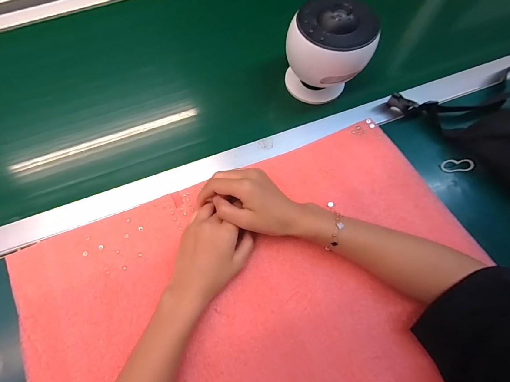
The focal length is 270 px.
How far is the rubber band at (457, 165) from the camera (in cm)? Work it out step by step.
Edge pixels: (439, 166), (475, 165)
True span: about 5.0 cm
Apparent span = sqrt((475 - 439)^2 + (166 - 165)^2) = 36 px
Depth = focal length * true span / apparent span = 270 * 5.0 / 36 = 37.5 cm
